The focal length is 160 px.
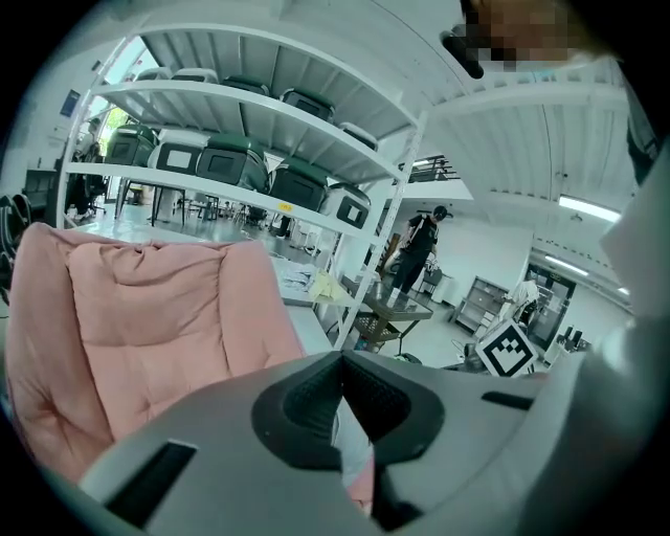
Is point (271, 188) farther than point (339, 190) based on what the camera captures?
No

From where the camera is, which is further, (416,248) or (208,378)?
(416,248)

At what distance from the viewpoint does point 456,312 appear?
123.27 inches

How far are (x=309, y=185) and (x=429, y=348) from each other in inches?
98.74

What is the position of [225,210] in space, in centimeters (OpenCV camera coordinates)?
(-441.4, -230.4, 518.4)

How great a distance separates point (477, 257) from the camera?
3.033 metres

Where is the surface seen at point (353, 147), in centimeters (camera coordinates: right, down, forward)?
(7.0, -60.4, 65.9)

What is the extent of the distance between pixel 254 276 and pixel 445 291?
433.8 cm

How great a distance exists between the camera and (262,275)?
39.6cm

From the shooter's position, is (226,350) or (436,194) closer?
(226,350)

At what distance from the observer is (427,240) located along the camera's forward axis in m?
2.020

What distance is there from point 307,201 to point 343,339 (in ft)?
3.130

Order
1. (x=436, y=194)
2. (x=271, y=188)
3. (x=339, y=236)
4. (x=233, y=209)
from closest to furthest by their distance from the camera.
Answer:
1. (x=271, y=188)
2. (x=339, y=236)
3. (x=436, y=194)
4. (x=233, y=209)

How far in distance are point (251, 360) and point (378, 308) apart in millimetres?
816

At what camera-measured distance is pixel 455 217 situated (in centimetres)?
355.3

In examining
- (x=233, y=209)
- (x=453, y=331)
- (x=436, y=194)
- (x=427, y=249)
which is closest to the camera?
(x=427, y=249)

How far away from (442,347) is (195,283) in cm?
291.0

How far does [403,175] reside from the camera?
0.820 meters

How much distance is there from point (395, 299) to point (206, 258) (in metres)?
1.182

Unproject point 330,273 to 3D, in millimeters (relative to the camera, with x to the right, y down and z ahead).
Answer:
(-81, 37, 1479)

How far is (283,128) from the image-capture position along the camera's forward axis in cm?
66.6

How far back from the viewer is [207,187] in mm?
484

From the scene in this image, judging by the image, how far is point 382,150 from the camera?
111.7cm
